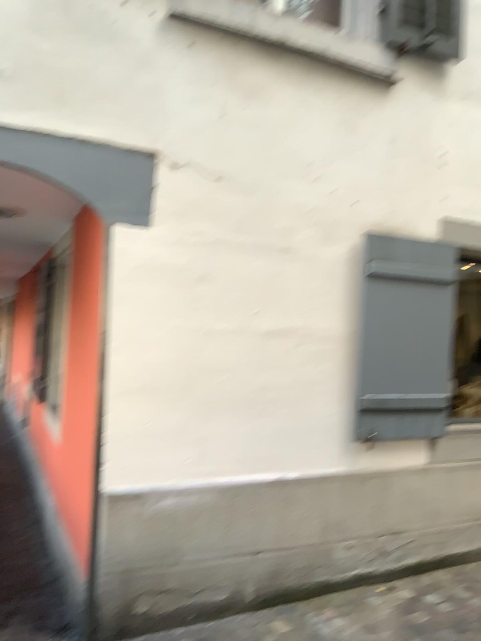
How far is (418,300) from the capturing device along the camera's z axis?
10.8ft

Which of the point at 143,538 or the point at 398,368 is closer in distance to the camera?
the point at 143,538

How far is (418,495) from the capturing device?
3.34 meters

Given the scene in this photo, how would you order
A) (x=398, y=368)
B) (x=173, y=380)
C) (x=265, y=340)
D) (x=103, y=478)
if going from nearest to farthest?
(x=103, y=478) < (x=173, y=380) < (x=265, y=340) < (x=398, y=368)

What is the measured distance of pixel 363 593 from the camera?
305 centimetres

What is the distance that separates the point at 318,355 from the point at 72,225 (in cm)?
163

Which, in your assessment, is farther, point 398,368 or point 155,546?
point 398,368

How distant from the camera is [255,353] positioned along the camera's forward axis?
2895 millimetres

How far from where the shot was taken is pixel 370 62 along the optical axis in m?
3.16

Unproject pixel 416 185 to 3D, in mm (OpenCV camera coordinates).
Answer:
(1093, -836, 3352)

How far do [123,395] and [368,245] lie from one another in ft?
5.37

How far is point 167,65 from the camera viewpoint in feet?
8.79

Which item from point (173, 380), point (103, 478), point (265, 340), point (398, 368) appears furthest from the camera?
point (398, 368)

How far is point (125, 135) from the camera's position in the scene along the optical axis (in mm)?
2611

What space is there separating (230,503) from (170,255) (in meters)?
1.32

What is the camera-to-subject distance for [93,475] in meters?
2.51

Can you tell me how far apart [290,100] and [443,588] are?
294cm

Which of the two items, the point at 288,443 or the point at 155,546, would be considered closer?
the point at 155,546

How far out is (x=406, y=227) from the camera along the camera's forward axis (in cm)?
332

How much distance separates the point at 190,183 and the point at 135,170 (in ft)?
0.94

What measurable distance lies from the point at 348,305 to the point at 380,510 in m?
1.25

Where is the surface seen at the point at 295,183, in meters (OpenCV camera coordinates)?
(0.30, -0.76, 3.00)

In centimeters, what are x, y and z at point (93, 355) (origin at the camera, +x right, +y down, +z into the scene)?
(-70, 17, 252)
